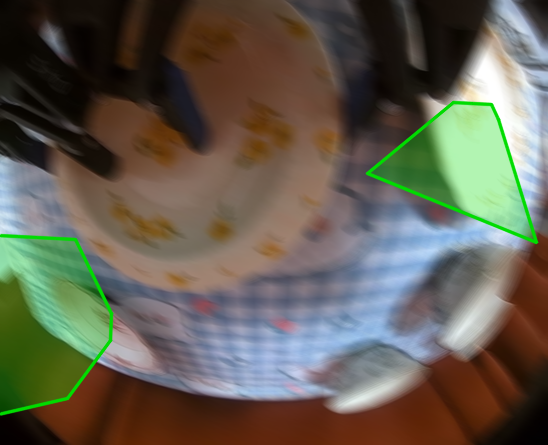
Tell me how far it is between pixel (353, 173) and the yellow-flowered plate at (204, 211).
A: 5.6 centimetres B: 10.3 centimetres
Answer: B
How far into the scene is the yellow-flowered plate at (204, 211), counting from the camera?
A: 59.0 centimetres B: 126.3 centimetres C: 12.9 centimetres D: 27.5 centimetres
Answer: C
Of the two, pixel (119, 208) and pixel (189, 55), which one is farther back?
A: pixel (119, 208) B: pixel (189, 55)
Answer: A
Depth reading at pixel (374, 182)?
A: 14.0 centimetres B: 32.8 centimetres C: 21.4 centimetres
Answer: A
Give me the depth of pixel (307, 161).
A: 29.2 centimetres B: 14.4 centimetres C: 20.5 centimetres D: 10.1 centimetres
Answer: D
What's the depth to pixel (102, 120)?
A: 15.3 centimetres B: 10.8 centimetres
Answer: B
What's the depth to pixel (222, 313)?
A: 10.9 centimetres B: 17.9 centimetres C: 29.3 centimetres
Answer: B
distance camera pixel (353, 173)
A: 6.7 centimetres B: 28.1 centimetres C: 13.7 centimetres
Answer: C
